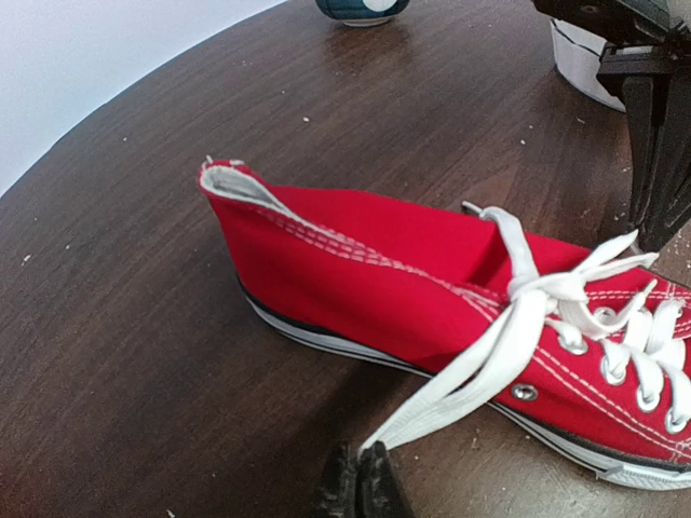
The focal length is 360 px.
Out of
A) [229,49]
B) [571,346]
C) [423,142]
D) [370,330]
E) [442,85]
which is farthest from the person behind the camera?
[229,49]

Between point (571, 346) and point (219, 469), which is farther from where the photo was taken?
point (219, 469)

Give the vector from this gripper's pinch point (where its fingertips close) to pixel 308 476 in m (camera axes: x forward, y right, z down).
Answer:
(0.031, -0.019, 0.027)

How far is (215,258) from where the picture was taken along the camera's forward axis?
7.28 inches

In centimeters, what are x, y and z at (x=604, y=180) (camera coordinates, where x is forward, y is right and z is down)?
(18.8, 15.7, -5.6)

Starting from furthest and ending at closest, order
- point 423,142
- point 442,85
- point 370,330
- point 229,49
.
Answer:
point 229,49, point 442,85, point 423,142, point 370,330

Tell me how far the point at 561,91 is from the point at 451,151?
0.142m

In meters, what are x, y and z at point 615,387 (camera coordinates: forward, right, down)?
(0.081, 0.074, 0.033)

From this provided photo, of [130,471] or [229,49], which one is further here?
[229,49]

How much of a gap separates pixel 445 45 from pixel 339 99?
0.460 feet

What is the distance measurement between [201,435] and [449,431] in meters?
0.103

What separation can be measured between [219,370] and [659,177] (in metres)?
0.213

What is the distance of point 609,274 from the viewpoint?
0.390ft

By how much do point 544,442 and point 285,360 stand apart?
0.369 ft

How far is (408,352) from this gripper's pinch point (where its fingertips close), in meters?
0.035

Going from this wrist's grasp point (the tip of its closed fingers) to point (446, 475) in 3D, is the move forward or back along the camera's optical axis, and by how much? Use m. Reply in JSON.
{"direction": "forward", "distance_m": 0.026}

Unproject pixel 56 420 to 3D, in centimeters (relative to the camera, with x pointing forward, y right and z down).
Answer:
(14.0, -16.2, 8.2)

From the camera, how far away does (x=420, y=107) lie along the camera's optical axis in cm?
24.1

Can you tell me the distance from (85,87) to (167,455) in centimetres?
43.8

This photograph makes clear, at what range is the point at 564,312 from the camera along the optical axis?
3.93 inches

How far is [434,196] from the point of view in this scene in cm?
19.2

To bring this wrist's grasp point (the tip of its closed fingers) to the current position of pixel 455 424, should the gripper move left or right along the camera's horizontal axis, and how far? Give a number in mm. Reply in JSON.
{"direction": "right", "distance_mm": 38}

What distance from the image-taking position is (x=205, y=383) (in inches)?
5.83

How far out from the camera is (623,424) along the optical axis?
3.17 inches

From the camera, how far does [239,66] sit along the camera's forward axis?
0.320 metres

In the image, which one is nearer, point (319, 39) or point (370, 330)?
point (370, 330)

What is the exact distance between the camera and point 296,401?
0.140m
